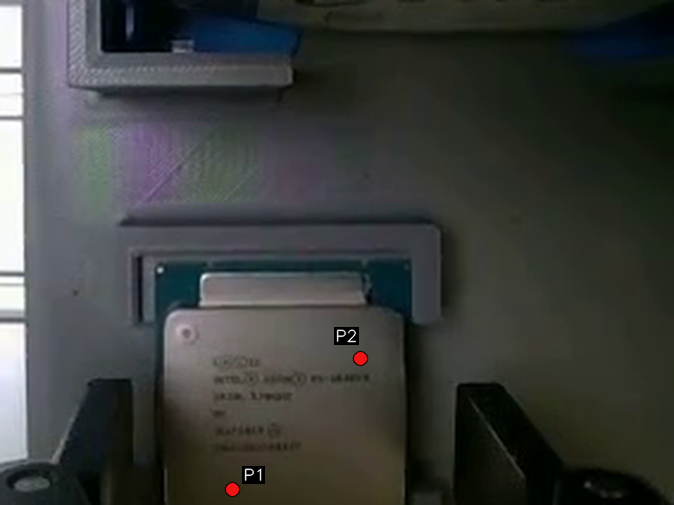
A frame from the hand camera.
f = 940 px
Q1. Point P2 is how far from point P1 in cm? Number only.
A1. 3.1

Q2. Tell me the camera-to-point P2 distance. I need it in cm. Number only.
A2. 16.4

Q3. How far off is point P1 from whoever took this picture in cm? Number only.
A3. 16.5

